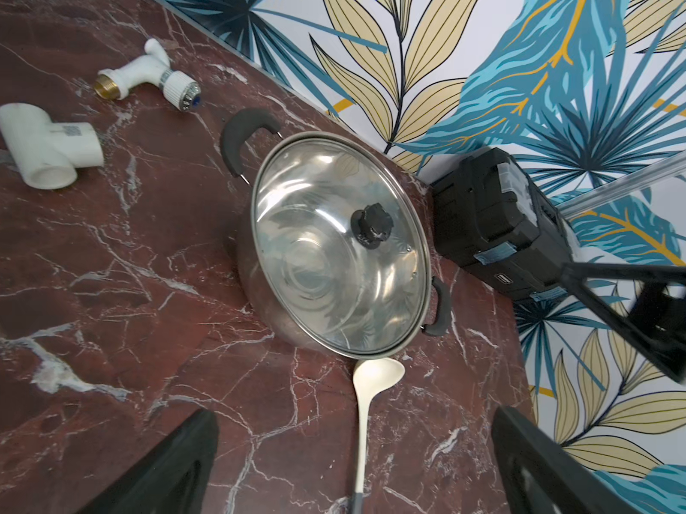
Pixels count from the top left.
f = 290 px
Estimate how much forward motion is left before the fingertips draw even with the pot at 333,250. About 354 mm.
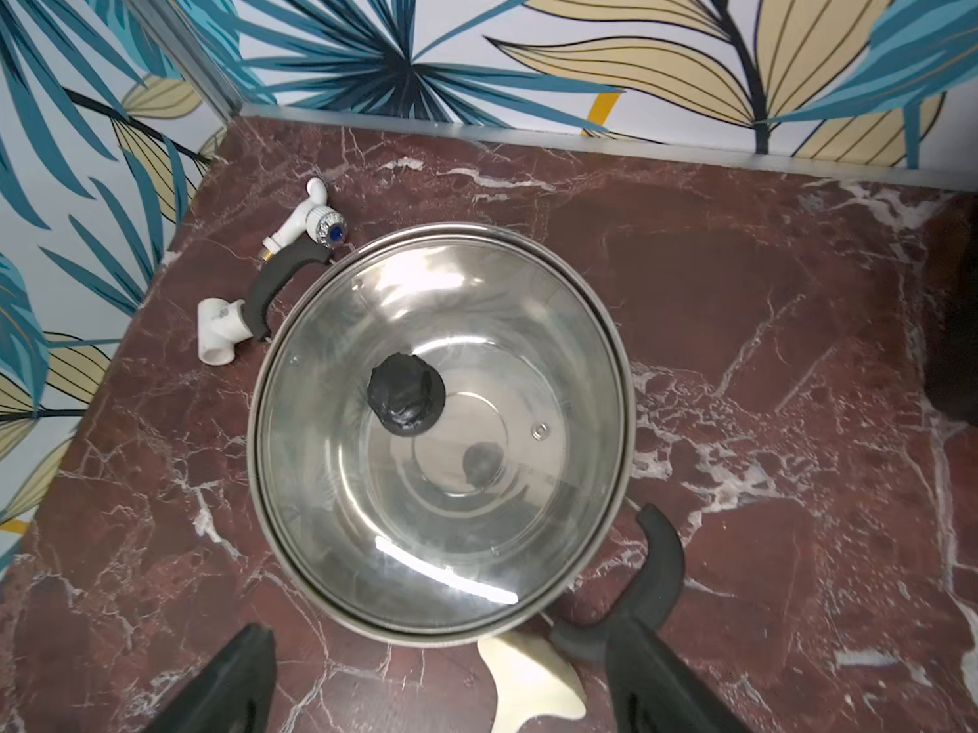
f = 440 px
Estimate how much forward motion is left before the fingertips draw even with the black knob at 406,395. About 161 mm.
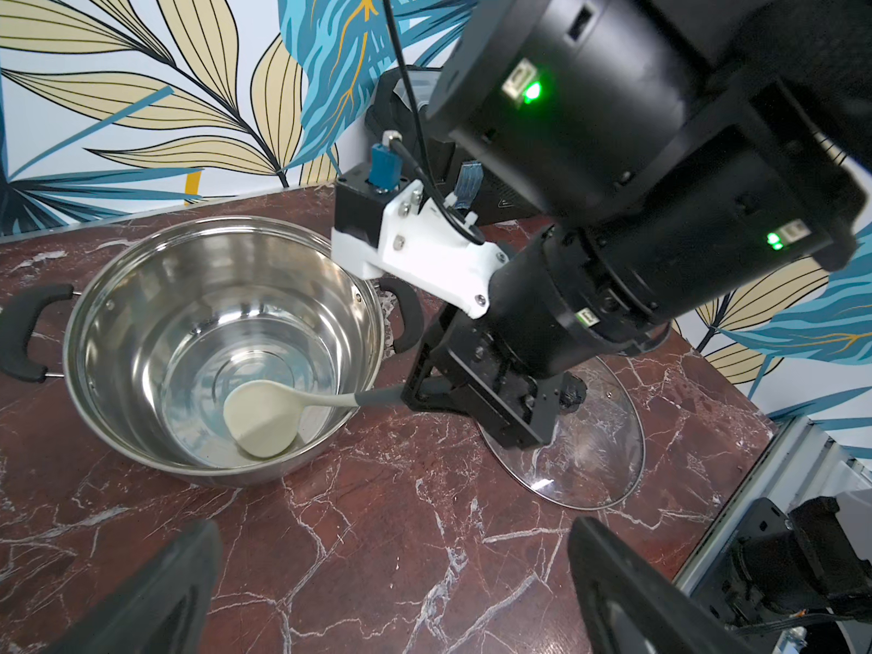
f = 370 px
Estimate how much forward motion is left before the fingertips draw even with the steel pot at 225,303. About 329 mm.
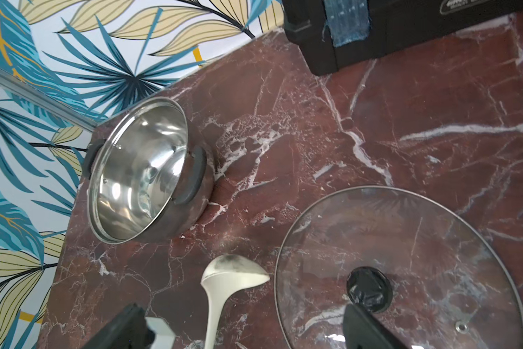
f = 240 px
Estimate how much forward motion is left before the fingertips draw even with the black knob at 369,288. About 113 mm.
